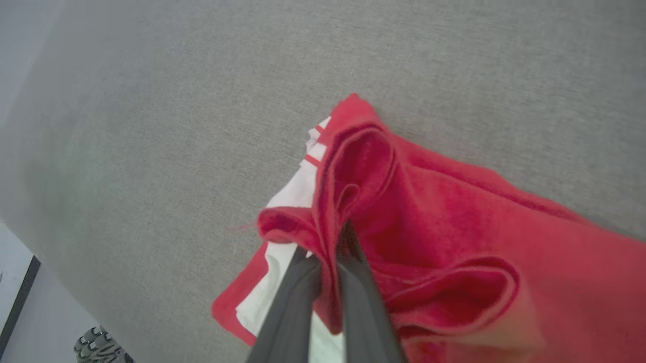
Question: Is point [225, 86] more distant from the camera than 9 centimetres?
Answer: yes

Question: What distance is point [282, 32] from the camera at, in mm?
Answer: around 222 millimetres

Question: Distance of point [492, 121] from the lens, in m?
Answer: around 0.155 metres

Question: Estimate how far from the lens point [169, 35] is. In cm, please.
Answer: around 26.8 centimetres

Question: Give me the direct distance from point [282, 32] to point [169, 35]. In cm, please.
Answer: around 14.4 centimetres

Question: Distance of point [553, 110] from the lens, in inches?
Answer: around 5.8 inches

